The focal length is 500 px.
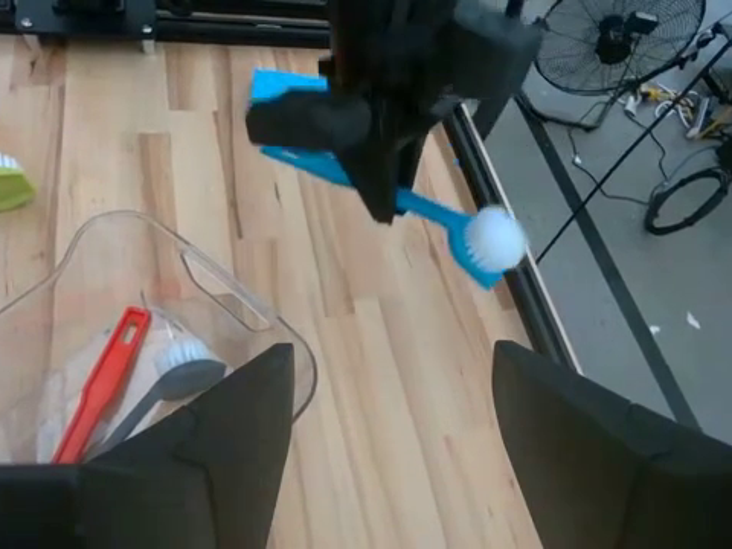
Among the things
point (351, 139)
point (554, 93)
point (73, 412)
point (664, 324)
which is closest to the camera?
point (351, 139)

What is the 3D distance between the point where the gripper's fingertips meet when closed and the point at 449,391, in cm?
31.2

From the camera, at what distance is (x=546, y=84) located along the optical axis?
2.073 meters

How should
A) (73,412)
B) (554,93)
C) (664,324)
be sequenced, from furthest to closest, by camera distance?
(554,93)
(664,324)
(73,412)

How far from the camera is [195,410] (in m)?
0.070

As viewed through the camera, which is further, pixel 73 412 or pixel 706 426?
pixel 706 426

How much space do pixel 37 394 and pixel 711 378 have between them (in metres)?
1.810

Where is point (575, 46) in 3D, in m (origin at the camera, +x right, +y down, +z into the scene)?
(0.770, -0.838, 1.836)

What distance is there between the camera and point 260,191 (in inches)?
18.04

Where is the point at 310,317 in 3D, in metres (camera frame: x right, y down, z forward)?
(-0.046, 0.036, 0.408)

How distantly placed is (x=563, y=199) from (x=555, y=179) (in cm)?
9.2

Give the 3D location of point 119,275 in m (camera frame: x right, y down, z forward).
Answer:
(-0.191, 0.001, 0.376)

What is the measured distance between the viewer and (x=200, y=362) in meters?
0.330

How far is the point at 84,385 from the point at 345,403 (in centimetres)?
18.6

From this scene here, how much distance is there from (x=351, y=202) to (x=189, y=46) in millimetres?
255

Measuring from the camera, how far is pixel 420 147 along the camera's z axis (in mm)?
314

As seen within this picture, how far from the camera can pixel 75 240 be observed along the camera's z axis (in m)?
0.288

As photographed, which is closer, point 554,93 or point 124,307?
point 124,307

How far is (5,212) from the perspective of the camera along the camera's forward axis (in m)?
0.386

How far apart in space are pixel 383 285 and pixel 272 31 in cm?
32.7

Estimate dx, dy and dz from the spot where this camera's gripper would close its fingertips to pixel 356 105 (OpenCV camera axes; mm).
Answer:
(-12, -96, 117)

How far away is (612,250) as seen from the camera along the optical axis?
173.1 centimetres

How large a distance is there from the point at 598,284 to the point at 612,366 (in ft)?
0.938

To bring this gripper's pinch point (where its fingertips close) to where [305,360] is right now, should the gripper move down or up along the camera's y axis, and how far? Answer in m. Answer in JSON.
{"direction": "down", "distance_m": 0.030}

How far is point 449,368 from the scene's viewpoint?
1.366ft

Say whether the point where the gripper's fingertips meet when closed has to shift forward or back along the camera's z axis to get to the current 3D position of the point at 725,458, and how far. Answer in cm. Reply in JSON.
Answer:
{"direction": "back", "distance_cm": 4.9}

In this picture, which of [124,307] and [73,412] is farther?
[124,307]
